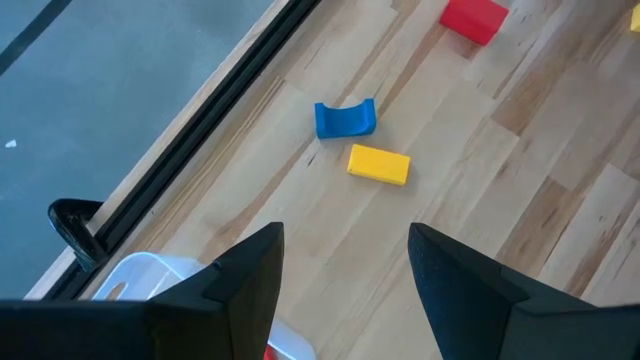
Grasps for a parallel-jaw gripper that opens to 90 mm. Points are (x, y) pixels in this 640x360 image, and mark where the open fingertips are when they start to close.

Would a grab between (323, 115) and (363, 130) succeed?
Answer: No

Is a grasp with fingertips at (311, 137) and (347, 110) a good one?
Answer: No

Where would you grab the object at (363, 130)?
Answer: [[305, 110], [382, 136]]

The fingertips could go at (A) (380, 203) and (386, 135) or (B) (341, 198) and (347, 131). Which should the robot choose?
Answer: A

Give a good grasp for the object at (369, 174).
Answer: [[371, 190], [382, 143]]

